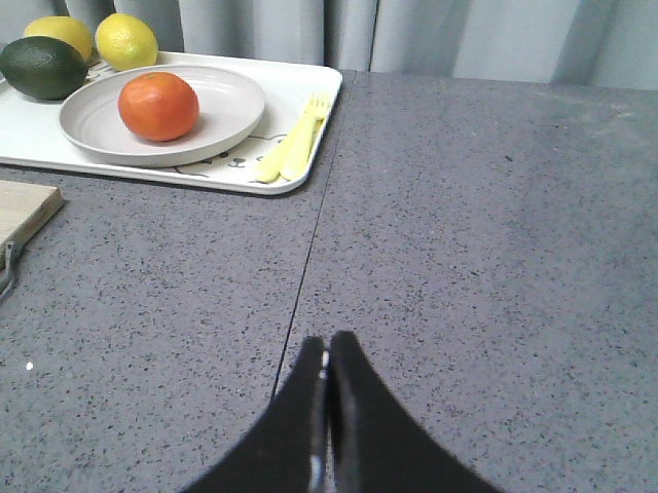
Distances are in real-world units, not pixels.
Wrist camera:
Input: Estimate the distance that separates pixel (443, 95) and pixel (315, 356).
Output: approx. 56.1 centimeters
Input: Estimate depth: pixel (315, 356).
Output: approx. 10.0 centimeters
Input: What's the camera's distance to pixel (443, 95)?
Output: approx. 60.8 centimeters
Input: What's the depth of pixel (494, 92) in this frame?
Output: approx. 61.5 centimeters
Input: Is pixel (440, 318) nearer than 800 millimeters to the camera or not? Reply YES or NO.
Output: YES
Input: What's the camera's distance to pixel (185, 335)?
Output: approx. 32.3 centimeters
